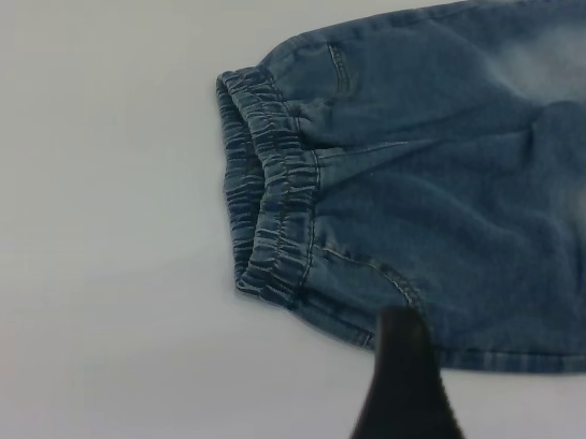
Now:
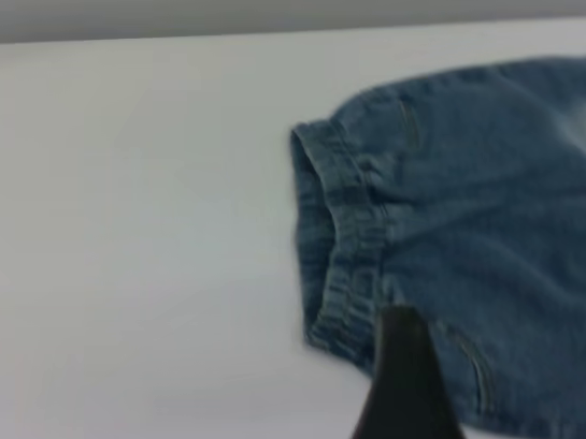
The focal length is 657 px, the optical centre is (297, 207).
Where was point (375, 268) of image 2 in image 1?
[307, 212]
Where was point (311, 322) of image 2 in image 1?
[242, 269]
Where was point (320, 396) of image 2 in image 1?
[253, 340]
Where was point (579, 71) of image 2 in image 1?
[506, 14]
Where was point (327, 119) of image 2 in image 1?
[255, 67]
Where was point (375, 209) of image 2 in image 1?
[306, 154]
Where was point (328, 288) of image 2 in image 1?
[259, 233]
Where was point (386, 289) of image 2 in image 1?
[318, 232]
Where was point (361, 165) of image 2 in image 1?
[291, 112]
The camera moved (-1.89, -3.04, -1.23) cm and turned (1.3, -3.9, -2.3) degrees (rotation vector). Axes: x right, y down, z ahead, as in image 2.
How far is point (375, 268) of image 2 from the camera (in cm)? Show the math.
In image 1: (307, 212)
Lens distortion: small
Corrected for the turn = (307, 212) rotated by (-1.3, 3.9, 2.3) degrees = (351, 228)
Parallax in y = 228 − 268 = -40 px
Pixels from centre = 228 − 207 = 21 px
Depth = (focal length × move down − pixels from centre × move ahead) ÷ parallax = (657 × (-3.04) − 21 × (-1.23)) ÷ (-40) = (-1997.28 − (-25.83)) ÷ (-40) = -1971.45 ÷ (-40) = 49.3 cm
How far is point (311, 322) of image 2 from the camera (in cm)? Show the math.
In image 1: (242, 269)
Lens distortion: small
Corrected for the turn = (242, 269) rotated by (-1.3, 3.9, 2.3) degrees = (284, 282)
Parallax in y = 282 − 322 = -40 px
Pixels from centre = 282 − 207 = 75 px
Depth = (focal length × move down − pixels from centre × move ahead) ÷ parallax = (657 × (-3.04) − 75 × (-1.23)) ÷ (-40) = (-1997.28 − (-92.25)) ÷ (-40) = -1905.03 ÷ (-40) = 47.6 cm
